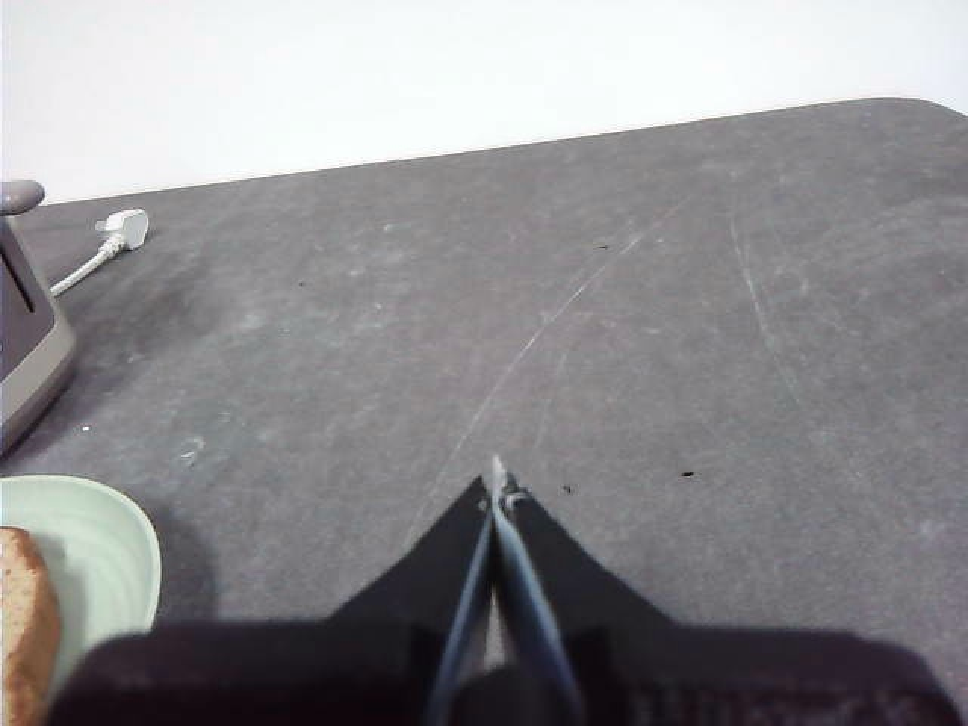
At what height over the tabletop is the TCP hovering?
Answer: 12.4 cm.
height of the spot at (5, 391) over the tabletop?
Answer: 3.9 cm.
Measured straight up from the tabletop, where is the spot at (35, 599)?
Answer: 2.3 cm.
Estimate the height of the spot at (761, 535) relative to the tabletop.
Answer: 0.0 cm.
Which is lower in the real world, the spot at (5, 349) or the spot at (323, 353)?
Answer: The spot at (323, 353).
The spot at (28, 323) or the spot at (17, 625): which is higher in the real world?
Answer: The spot at (28, 323).
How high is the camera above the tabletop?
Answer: 21.6 cm.
